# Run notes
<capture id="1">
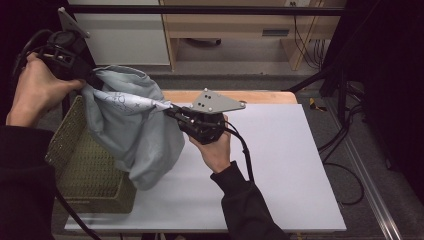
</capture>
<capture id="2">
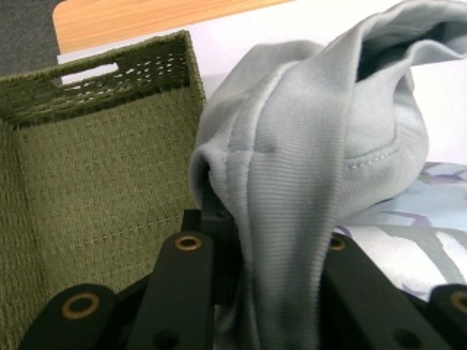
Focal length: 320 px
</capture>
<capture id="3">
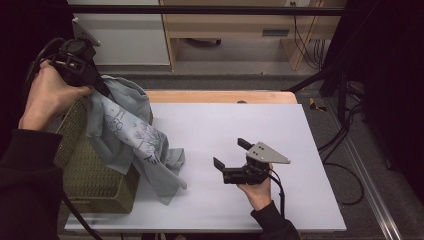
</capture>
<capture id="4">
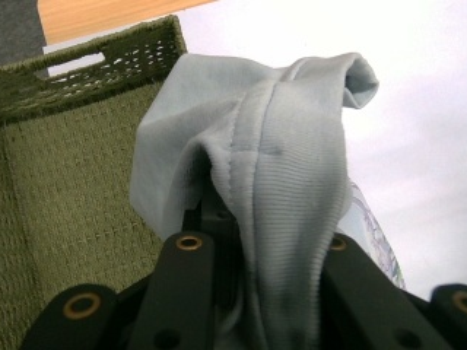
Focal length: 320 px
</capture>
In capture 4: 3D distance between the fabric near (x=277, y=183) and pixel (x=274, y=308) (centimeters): 2.9
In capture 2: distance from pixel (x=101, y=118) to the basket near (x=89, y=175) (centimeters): 8.1
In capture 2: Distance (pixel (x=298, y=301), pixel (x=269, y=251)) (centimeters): 1.2
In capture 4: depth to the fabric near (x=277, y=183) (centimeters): 7.6
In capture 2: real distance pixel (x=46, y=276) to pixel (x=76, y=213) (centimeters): 8.9
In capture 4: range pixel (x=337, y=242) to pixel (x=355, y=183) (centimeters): 38.3
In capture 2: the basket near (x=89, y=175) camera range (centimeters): 41.5
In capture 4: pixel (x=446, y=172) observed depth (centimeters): 45.2
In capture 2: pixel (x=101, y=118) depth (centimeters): 42.6
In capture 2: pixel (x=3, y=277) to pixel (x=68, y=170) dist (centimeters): 15.5
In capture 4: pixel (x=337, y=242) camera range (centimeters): 8.0
